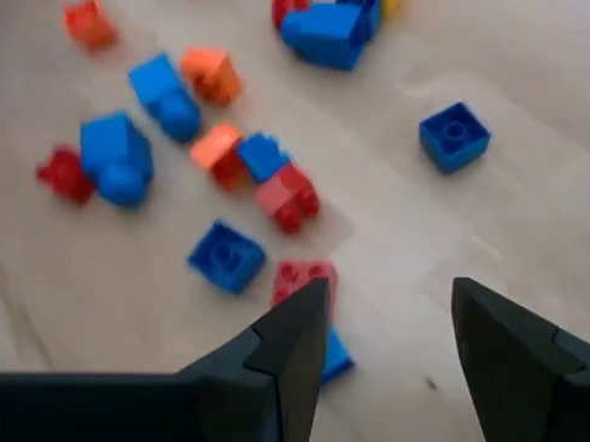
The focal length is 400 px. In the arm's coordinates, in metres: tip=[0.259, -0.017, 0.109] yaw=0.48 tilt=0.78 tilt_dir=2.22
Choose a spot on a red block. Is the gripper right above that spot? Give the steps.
Red block: pixel (62, 173)
Going straight down, the gripper lands at: (408, 342)
Gap right in the picture ~ -0.225 m
Gap up in the picture ~ 0.110 m
Picture right, in the arm's axes = (cos(yaw), sin(yaw)) = (cos(0.48), sin(0.48)) = (0.887, 0.462)
Picture up, in the arm's axes = (-sin(yaw), cos(yaw)) = (-0.462, 0.887)
Move = gap right * picture right + gap up * picture up = -0.225 * (0.887, 0.462) + 0.110 * (-0.462, 0.887) = (-0.250, -0.006) m
Target = tip + move = (0.259, -0.017) + (-0.250, -0.006) = (0.009, -0.023) m
Distance to move = sqrt((-0.250)**2 + (-0.006)**2) = 0.250 m
Lined up (within 0.02 m)? 0.250 >= 0.02, so no
